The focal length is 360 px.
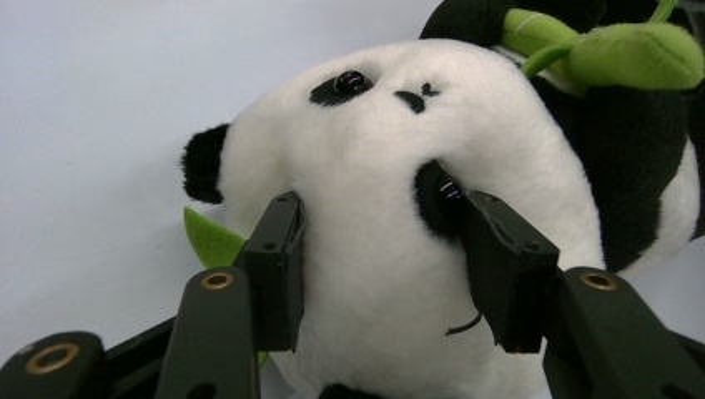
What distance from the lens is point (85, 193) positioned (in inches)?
6.29

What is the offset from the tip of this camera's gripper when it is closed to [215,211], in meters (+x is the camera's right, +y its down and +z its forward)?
(-0.076, -0.002, 0.061)

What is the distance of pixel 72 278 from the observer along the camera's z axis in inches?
5.53

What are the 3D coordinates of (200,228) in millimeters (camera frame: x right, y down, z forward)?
(-52, 10, 123)

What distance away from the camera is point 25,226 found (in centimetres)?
14.5

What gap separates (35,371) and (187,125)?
0.169 metres

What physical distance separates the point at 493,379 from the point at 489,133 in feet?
0.209

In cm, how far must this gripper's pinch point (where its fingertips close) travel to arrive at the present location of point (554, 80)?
9.2

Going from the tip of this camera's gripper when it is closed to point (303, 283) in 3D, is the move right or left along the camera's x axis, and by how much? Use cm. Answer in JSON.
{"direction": "left", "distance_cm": 2.3}

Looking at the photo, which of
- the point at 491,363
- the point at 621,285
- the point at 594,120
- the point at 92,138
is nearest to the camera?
the point at 621,285

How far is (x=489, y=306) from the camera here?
3.11 inches

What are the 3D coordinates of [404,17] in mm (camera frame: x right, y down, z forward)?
(49, -171, 337)

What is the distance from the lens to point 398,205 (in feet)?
0.295

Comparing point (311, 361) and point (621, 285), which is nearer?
point (621, 285)

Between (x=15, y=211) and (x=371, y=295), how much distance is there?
0.154 metres

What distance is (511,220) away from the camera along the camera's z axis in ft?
0.257

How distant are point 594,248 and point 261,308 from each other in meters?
0.091

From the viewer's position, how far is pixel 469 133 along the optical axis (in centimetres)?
9.4

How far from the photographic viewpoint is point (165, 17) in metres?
0.239

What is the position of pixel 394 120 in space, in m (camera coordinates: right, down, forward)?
(0.012, -0.023, 0.106)

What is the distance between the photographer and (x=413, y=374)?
0.092 metres

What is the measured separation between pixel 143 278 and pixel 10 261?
0.047m

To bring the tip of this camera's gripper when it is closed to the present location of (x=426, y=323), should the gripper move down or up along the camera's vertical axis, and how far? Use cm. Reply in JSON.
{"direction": "down", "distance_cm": 2.3}

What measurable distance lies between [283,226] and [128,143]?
0.143 metres

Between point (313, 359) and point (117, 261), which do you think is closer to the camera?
point (313, 359)

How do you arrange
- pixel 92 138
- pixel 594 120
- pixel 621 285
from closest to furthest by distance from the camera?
1. pixel 621 285
2. pixel 594 120
3. pixel 92 138

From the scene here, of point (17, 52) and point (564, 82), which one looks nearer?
point (564, 82)
